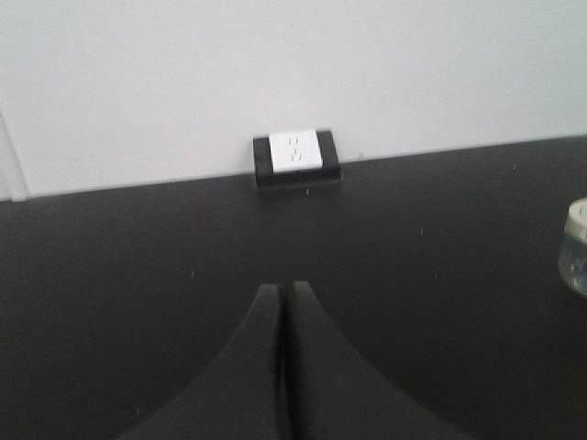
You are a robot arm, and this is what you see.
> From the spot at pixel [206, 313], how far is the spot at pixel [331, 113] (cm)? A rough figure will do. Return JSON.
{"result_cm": 47}
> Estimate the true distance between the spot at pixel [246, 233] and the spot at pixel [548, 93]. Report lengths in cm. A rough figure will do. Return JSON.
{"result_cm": 62}
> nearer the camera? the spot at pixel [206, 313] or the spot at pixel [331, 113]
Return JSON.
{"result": "spot at pixel [206, 313]"}
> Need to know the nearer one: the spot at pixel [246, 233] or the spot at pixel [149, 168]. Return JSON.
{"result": "spot at pixel [246, 233]"}
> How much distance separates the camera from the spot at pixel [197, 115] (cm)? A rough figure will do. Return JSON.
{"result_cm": 80}
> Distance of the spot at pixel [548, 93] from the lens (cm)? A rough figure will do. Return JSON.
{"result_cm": 83}
